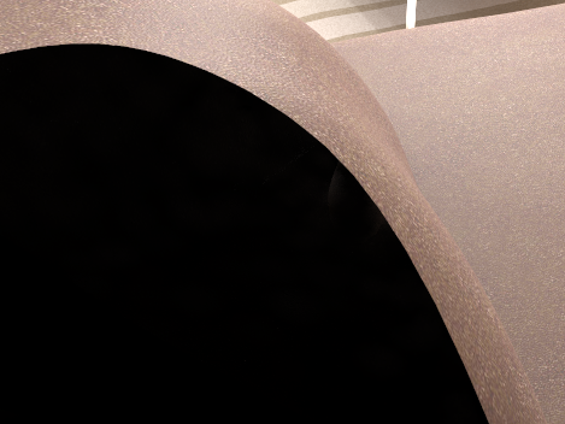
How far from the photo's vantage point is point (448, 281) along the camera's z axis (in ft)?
2.98

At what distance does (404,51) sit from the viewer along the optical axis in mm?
1624

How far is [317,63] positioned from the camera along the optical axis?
1.07m

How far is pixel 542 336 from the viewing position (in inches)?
43.9

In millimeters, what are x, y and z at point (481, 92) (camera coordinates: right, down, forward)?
(275, -167, 1493)

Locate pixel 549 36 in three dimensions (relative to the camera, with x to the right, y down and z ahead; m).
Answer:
(0.41, -0.27, 1.66)

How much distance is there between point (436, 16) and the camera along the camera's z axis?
9.44 ft

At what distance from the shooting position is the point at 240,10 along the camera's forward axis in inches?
41.5

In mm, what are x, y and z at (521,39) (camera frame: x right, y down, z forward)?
(365, -265, 1650)

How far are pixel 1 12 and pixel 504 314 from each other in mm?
595

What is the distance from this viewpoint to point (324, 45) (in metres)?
1.18

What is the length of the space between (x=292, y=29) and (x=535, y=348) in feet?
1.35

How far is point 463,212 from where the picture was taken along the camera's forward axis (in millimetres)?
1266

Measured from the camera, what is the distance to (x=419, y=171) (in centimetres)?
134

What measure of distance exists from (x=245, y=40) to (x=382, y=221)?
1.17ft
